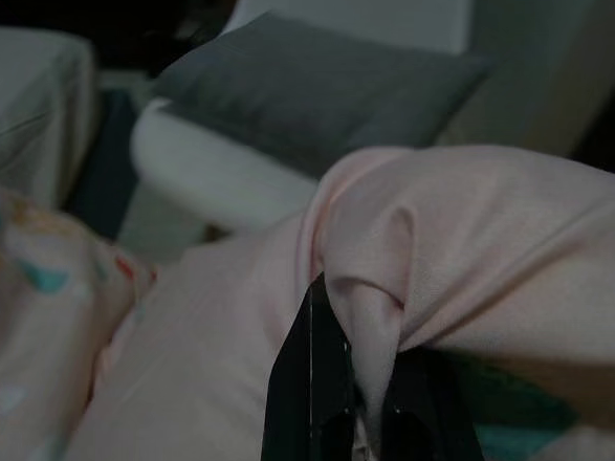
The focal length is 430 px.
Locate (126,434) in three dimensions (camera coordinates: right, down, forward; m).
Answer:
(-0.050, 0.056, 0.118)

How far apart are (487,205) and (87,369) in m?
0.198

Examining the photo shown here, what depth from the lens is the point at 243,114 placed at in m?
0.572

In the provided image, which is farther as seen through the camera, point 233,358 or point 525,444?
point 233,358

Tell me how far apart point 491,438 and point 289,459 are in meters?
0.043

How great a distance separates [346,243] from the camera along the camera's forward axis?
77 millimetres

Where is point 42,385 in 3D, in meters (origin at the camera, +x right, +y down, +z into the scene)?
(-0.110, 0.064, 0.179)

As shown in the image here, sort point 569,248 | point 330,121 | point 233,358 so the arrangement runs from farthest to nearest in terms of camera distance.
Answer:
point 330,121
point 233,358
point 569,248

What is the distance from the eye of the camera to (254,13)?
736 millimetres

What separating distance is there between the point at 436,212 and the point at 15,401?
0.182 meters

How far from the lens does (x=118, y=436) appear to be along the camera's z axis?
12.0 cm

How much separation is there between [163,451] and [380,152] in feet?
0.335

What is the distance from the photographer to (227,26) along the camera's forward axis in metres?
0.733

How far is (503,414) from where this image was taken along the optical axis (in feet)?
0.266

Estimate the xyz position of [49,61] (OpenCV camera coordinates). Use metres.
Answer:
(-0.502, -0.330, 0.827)

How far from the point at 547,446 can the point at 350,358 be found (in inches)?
1.82

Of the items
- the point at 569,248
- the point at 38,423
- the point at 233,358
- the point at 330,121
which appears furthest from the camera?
the point at 330,121

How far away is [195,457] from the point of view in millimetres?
101

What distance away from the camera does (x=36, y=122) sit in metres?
0.762

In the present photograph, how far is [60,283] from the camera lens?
220 mm

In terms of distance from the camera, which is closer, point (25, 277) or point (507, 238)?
point (507, 238)

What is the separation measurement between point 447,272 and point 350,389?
0.94 inches

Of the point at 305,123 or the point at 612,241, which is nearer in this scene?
the point at 612,241
